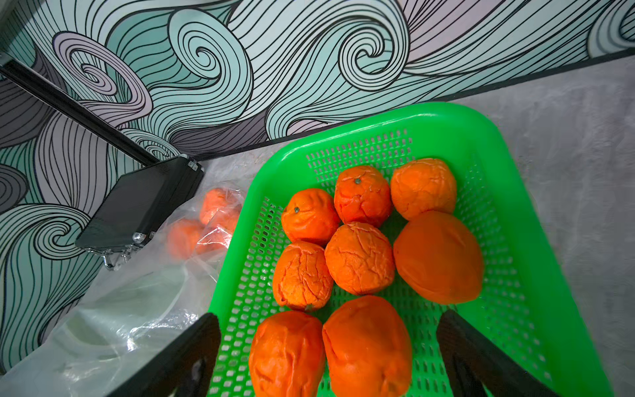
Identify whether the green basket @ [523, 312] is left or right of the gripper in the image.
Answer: Right for the green basket.
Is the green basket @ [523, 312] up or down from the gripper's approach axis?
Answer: Move down.
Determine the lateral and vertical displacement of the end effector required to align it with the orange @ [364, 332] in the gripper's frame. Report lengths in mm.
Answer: 31 millimeters to the right and 78 millimeters down.
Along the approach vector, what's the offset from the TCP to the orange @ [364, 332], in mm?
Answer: About 49 millimeters along the axis.
